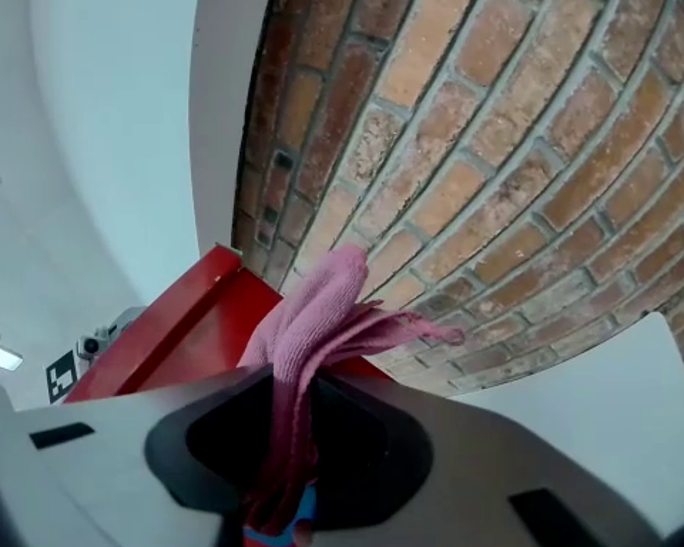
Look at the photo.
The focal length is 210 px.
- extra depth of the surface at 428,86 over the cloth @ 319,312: 3.4 inches.
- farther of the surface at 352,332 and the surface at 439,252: The surface at 439,252.
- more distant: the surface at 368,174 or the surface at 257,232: The surface at 257,232.
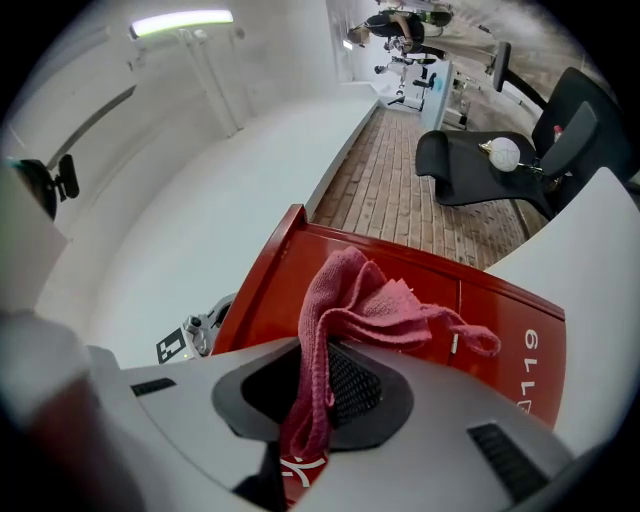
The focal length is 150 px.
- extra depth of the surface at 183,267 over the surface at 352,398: 18.0 inches.
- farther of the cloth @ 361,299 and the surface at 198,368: The cloth @ 361,299.
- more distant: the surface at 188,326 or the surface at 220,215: The surface at 220,215.
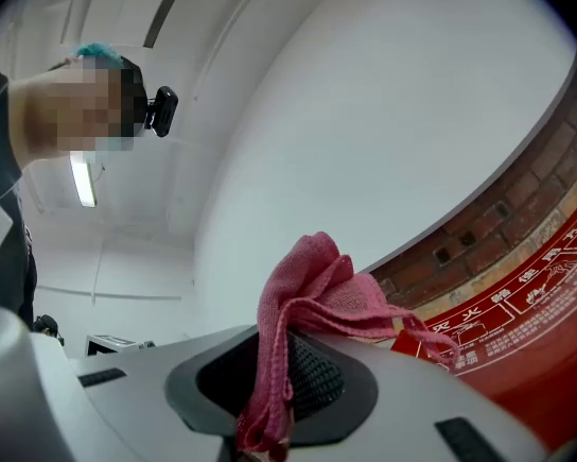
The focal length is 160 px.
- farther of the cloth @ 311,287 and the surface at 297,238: The surface at 297,238.
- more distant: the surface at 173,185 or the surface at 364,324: The surface at 173,185.
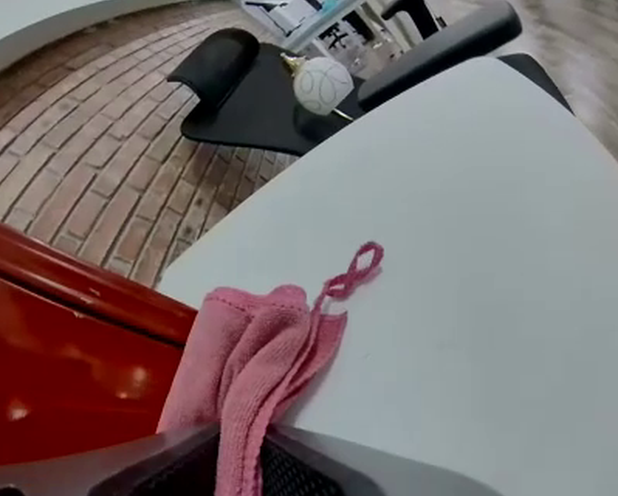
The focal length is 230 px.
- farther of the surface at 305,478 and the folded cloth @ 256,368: The folded cloth @ 256,368.
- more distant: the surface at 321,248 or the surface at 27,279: The surface at 321,248.
